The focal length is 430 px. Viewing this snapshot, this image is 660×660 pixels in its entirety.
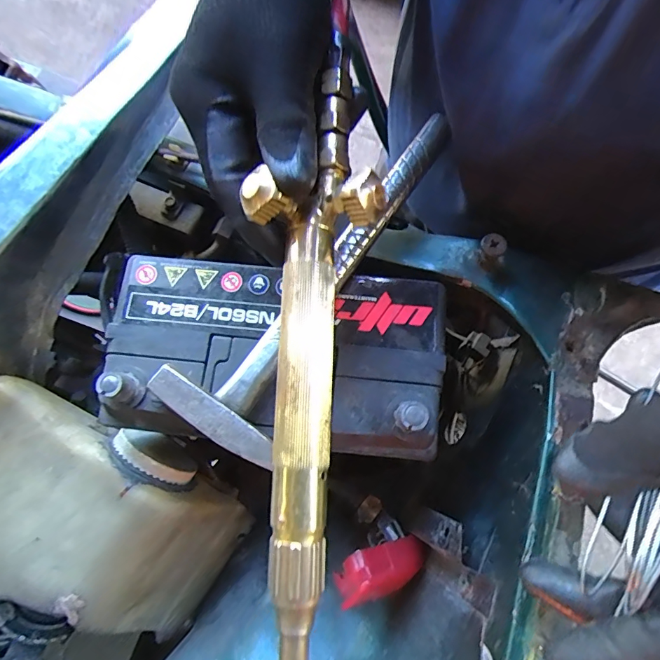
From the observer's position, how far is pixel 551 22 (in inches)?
8.28

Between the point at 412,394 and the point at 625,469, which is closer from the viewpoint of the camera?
the point at 625,469

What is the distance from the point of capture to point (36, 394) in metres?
0.349

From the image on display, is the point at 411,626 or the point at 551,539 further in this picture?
the point at 411,626

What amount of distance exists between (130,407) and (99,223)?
0.520 ft

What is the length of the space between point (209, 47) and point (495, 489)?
30.0cm

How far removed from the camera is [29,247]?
321 millimetres

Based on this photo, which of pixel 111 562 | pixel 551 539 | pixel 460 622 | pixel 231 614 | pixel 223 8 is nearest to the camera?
pixel 223 8

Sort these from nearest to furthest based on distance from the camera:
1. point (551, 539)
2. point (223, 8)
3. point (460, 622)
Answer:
point (223, 8) → point (551, 539) → point (460, 622)

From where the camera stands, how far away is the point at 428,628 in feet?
0.941

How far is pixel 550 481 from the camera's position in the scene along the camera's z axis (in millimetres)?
244

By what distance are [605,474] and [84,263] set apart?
374 millimetres

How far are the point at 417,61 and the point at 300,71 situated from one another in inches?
6.46

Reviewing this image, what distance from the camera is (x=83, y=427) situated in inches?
13.54

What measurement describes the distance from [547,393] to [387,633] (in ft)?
0.696

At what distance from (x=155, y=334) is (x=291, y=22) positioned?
0.203 metres

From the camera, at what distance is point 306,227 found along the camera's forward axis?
0.733ft

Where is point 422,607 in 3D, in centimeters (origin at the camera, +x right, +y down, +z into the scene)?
(6.5, 19.5, 30.5)

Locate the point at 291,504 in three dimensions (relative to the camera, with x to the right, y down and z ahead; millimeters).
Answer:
(-17, 80, 197)

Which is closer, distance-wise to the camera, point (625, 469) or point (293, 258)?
point (625, 469)

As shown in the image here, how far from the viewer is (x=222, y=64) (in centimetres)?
20.9

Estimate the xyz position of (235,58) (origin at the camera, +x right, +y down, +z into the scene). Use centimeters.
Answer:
(-4.5, -13.0, 20.6)

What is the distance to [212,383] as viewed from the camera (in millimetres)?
287
